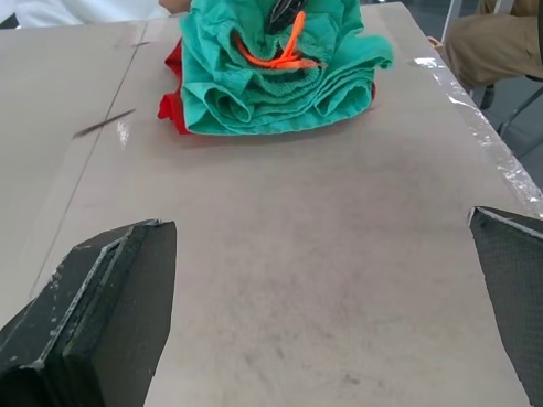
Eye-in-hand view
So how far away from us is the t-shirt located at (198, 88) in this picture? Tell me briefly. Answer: It's about 38.7 centimetres away.
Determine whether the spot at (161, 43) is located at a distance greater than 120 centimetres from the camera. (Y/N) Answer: N
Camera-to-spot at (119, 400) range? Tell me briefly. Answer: Approximately 6.5 centimetres.
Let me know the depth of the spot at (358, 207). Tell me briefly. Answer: Close to 34.1 centimetres.
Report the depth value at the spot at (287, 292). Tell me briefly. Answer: That's 28.7 centimetres.
